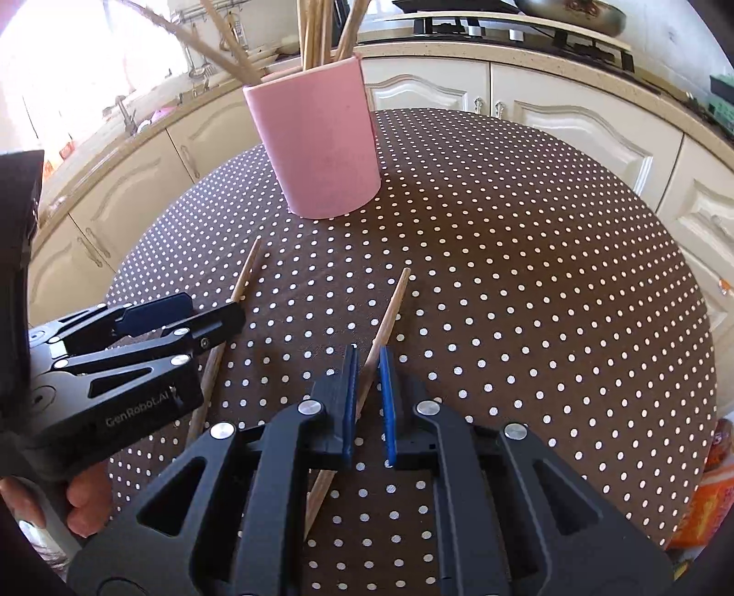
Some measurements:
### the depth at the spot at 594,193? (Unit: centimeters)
approximately 18 centimeters

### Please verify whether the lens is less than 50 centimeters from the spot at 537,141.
yep

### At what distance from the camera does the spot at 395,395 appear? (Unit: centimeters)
approximately 9 centimeters

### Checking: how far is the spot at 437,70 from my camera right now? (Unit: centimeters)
approximately 48 centimeters

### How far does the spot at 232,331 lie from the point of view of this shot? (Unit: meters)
approximately 0.14 meters

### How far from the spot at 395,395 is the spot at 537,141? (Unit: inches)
approximately 12 inches

